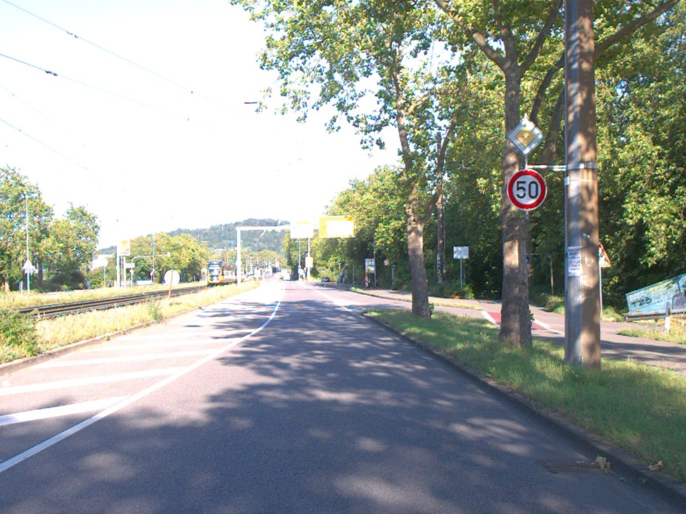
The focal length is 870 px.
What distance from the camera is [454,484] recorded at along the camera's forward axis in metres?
6.56

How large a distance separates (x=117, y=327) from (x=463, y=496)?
16744 mm

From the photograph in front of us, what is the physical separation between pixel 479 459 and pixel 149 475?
277 centimetres

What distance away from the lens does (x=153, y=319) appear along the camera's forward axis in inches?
1062

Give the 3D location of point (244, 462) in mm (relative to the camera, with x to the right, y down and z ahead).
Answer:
(-815, 1626, 7190)

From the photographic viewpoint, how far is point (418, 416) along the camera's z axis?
967 cm

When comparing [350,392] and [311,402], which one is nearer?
[311,402]

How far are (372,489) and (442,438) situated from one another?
220 centimetres

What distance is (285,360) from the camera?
16263 millimetres

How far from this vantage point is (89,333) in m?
19.4

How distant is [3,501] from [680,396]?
7.80m

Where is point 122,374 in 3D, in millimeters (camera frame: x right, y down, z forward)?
(-3451, 1757, 13553)

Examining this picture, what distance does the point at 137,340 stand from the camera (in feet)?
68.5

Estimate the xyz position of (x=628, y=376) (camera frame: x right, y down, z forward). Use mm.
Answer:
(4038, 1618, 12383)

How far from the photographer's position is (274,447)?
796 centimetres

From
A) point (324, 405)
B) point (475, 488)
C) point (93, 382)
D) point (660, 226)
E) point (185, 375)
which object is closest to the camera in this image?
point (475, 488)

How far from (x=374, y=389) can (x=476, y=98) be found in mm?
13816

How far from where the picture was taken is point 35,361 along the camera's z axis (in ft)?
47.6

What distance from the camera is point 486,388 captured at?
12154 mm

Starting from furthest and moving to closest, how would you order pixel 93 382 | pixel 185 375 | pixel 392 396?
pixel 185 375 > pixel 93 382 > pixel 392 396

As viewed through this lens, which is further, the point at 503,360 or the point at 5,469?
the point at 503,360

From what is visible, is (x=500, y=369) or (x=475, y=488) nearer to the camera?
(x=475, y=488)

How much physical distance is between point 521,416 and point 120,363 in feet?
26.3
